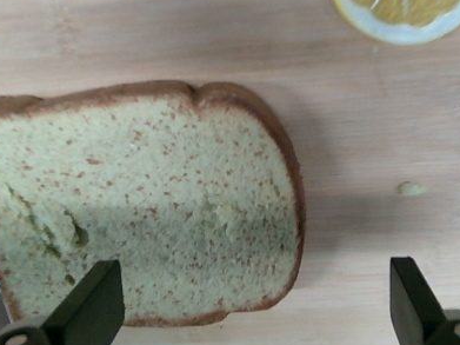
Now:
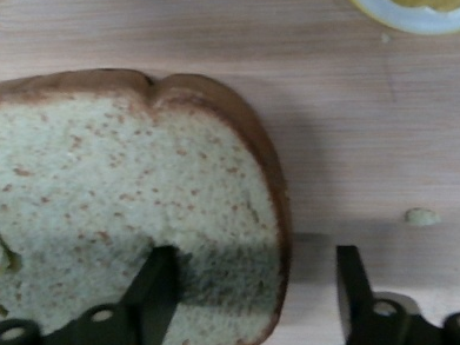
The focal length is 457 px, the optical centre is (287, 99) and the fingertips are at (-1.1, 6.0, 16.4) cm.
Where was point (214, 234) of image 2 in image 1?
[245, 207]
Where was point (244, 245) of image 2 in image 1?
[268, 214]
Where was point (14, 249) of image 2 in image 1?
[82, 226]
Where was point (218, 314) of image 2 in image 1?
[247, 275]
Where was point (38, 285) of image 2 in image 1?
[100, 256]
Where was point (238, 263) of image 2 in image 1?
[263, 230]
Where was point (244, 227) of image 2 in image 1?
[268, 200]
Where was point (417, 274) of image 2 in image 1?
[410, 237]
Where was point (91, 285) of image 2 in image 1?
[142, 255]
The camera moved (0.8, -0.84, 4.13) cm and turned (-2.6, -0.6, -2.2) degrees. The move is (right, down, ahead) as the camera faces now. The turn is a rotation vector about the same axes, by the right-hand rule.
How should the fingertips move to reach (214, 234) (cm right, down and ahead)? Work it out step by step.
In image 1: (245, 207)
Lens distortion: small
Without the rotation = (245, 207) rotated by (2.6, 0.6, 2.2) degrees = (247, 184)
Parallax in y = 184 - 234 = -50 px
Pixels from centre = 184 - 99 = 85 px
Depth = (focal length * move down - pixels from centre * move ahead) / parallax = (457 * (-0.84) - 85 * 4.13) / (-50) = (-383.88 - 351.05) / (-50) = -734.93 / (-50) = 14.7 cm
Right of the camera = (x - centre x) * depth / focal length = (214 - 287) * 14.7 / 457 = -2.3 cm
Down from the camera = (y - centre y) * depth / focal length = (234 - 99) * 14.7 / 457 = 4.3 cm
From the fingertips = (right, down, depth) - fingertips = (-2.3, 4.3, 14.7) - (-1.1, 6.0, 16.4) = (-1.2, -1.7, -1.7) cm
Would the fingertips close on that exact spot? no
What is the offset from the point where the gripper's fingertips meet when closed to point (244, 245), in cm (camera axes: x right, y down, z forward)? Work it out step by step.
In image 1: (268, 214)
Lens distortion: small
Without the rotation = (268, 214) rotated by (2.6, 0.6, 2.2) degrees = (269, 191)
Parallax in y = 191 - 245 = -54 px
Pixels from centre = 191 - 99 = 92 px
Depth = (focal length * move down - pixels from centre * move ahead) / parallax = (457 * (-0.84) - 92 * 4.13) / (-54) = (-383.88 - 379.96) / (-54) = -763.84 / (-54) = 14.1 cm
Right of the camera = (x - centre x) * depth / focal length = (244 - 287) * 14.1 / 457 = -1.3 cm
Down from the camera = (y - centre y) * depth / focal length = (245 - 99) * 14.1 / 457 = 4.5 cm
From the fingertips = (right, down, depth) - fingertips = (-1.3, 4.5, 14.1) - (-1.1, 6.0, 16.4) = (-0.2, -1.5, -2.3) cm
Would the fingertips close on that exact spot? maybe
